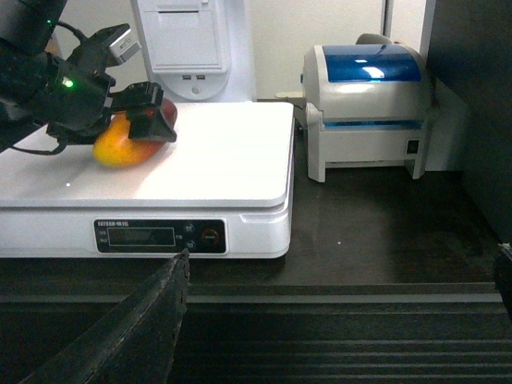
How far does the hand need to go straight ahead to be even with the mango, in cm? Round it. ~27 cm
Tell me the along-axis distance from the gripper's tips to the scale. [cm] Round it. ~22 cm
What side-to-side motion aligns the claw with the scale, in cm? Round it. 25 cm left
